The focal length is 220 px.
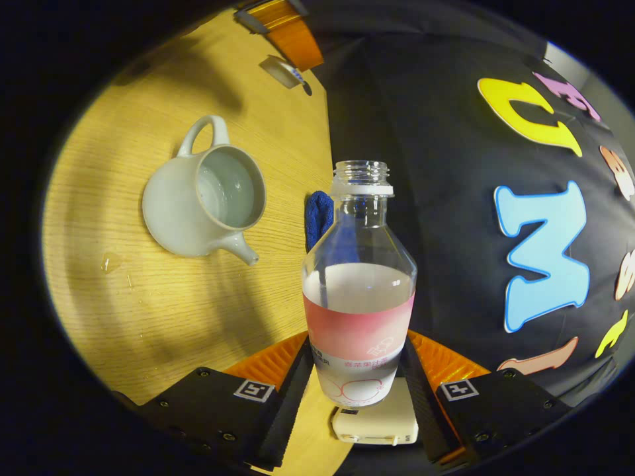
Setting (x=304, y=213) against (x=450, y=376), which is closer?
(x=450, y=376)

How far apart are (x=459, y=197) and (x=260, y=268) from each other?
1.250 feet

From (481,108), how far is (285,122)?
0.465m

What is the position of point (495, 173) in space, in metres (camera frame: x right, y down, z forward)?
(0.355, -0.159, 0.295)

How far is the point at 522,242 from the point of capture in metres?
0.270

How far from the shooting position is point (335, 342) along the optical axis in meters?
0.086

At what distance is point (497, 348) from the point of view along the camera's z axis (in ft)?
0.909

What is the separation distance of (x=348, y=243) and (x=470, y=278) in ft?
1.239

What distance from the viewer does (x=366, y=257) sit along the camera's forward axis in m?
0.084

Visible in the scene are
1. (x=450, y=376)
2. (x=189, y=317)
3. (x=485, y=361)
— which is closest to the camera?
(x=450, y=376)

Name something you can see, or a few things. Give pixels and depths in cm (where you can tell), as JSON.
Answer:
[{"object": "table", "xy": [150, 311]}, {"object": "blue cloth", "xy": [318, 215], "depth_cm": 35.4}, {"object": "water bottle", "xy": [359, 284]}, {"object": "lid", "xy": [282, 70]}]

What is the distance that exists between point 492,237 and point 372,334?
1.271 ft

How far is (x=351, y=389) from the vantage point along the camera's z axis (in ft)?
0.312

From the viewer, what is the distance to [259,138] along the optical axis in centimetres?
29.5

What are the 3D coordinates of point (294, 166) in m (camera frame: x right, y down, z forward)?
(-0.048, -0.154, 0.379)

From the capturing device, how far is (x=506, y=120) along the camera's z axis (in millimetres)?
263

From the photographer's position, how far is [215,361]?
0.156 meters

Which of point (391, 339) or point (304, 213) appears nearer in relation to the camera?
point (391, 339)
